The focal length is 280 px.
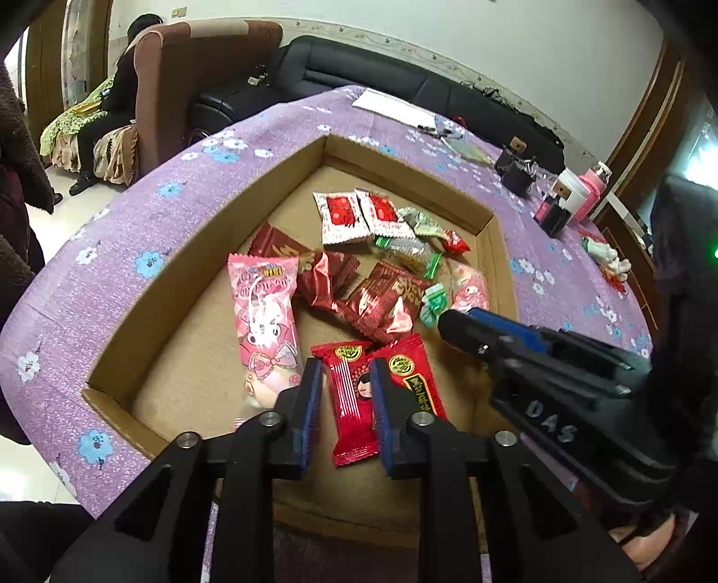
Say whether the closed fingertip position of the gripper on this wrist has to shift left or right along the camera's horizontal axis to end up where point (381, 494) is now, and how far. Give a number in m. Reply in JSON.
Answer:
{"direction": "right", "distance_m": 0.018}

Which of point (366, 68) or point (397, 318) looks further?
point (366, 68)

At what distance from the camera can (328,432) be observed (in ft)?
0.42

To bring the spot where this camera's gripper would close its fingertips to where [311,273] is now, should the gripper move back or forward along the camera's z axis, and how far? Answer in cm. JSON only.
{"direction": "forward", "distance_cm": 2.3}

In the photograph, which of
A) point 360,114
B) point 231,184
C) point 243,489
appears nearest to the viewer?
point 243,489

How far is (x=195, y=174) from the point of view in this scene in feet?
0.68

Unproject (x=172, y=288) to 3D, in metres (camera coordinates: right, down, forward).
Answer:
(-0.091, -0.003, 0.125)

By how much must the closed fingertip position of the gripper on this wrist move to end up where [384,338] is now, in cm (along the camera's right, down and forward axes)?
(2.2, -1.1, 2.1)

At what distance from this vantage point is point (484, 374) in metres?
0.17

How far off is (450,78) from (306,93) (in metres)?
0.85

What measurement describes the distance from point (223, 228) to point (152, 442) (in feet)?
0.42

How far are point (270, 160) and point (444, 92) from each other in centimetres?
138.5

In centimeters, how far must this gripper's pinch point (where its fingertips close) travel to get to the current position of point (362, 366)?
1.0

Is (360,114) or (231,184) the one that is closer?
(231,184)

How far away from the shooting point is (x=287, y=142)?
28.7cm

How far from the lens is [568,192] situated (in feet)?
1.07

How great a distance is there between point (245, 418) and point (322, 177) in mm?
230

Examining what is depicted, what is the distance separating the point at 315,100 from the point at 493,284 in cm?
44.0

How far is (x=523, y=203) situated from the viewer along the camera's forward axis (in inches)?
16.18

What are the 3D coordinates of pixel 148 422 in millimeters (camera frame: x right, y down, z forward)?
(-98, 64, 102)

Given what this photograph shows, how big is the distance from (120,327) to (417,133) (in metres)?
0.55

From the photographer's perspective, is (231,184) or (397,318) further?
(231,184)

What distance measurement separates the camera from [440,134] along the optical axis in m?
0.48

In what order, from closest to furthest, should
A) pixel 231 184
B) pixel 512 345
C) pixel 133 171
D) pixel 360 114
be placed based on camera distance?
pixel 512 345 → pixel 231 184 → pixel 360 114 → pixel 133 171

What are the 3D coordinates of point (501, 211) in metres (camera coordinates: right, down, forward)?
(0.231, -0.123, 0.349)

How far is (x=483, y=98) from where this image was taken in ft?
3.61

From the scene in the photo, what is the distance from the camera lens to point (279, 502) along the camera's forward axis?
10.1 centimetres
